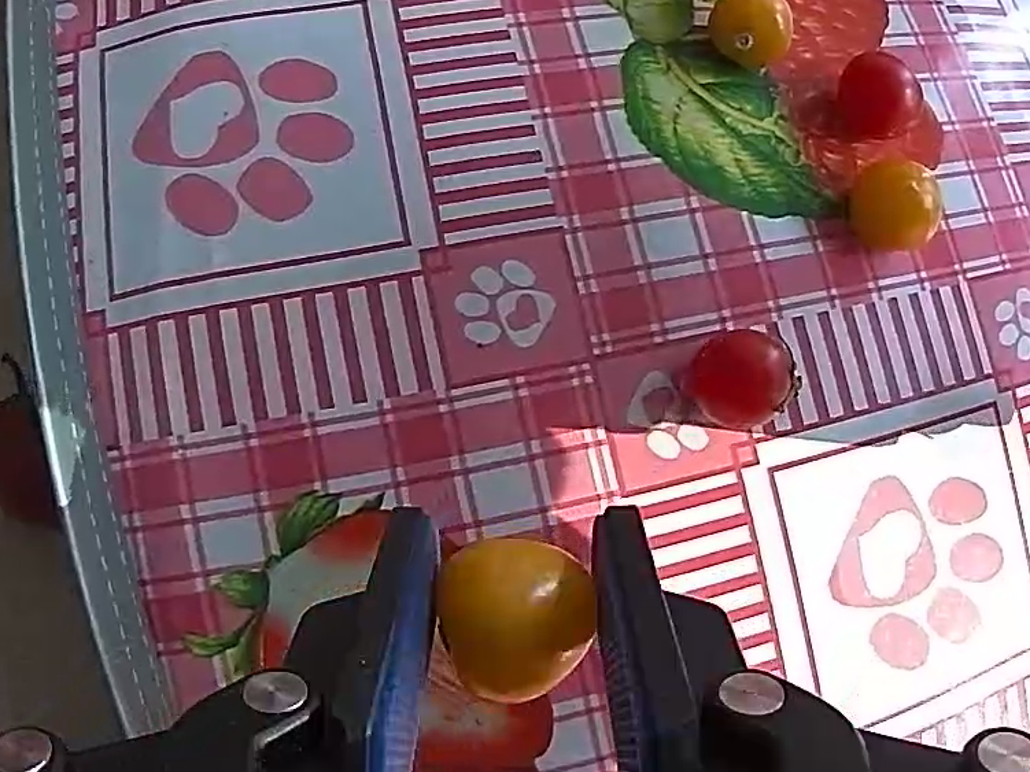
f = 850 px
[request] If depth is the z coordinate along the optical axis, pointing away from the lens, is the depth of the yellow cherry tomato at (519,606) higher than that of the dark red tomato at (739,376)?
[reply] no
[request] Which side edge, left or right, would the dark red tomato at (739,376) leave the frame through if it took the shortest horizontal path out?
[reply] right
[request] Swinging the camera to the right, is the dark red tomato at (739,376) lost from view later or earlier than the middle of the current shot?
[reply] later
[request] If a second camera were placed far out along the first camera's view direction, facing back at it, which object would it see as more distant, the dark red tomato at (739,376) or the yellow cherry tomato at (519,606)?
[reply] the yellow cherry tomato
